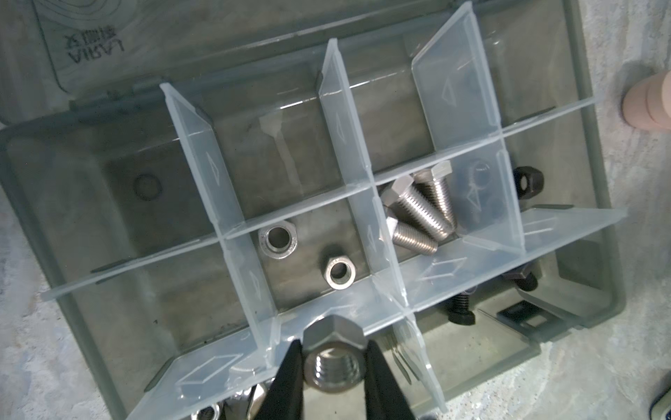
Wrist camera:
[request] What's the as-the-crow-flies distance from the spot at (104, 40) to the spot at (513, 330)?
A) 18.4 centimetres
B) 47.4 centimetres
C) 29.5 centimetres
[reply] C)
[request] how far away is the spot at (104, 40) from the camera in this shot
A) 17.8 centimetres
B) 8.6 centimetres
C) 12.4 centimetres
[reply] C)
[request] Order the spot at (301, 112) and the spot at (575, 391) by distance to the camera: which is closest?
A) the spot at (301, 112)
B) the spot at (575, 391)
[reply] A)
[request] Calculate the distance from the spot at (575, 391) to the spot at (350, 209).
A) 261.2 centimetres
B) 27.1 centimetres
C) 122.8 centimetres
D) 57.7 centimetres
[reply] B)
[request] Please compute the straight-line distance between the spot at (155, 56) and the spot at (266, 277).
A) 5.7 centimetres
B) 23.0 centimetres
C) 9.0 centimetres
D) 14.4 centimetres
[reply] D)
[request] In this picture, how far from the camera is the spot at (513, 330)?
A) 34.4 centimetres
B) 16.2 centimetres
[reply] B)
